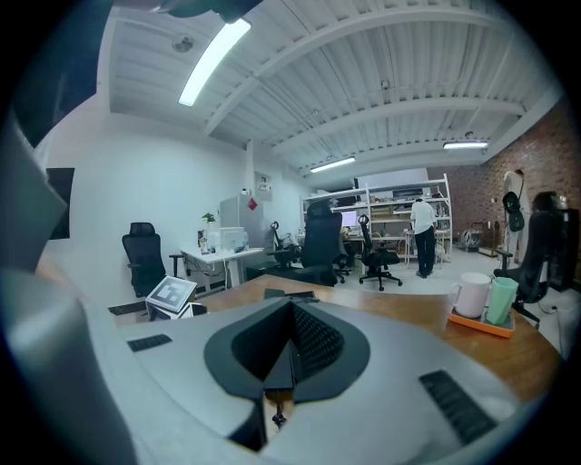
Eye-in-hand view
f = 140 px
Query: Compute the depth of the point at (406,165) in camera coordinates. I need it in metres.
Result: 2.80
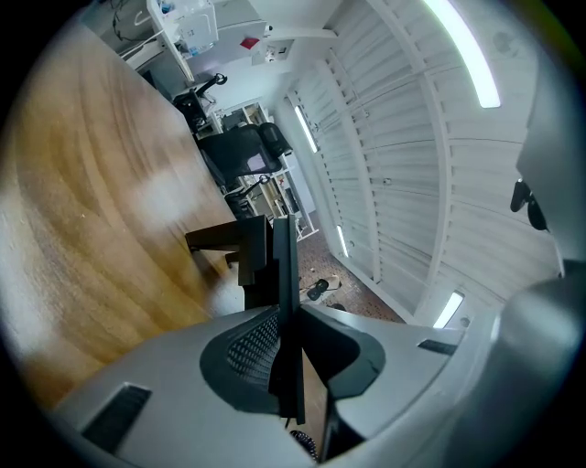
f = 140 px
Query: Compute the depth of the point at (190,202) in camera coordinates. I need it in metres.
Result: 0.17
